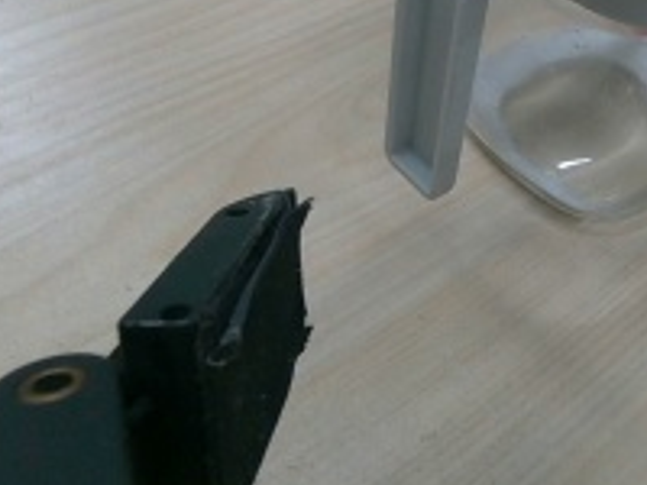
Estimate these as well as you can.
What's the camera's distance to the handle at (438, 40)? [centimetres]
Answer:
14.5 centimetres
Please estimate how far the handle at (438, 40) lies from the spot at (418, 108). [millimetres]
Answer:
23 millimetres
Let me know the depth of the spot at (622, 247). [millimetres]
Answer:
186 millimetres
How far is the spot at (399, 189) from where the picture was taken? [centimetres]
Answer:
20.7 centimetres
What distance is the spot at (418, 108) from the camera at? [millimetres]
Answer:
165 millimetres
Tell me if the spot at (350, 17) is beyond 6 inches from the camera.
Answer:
yes
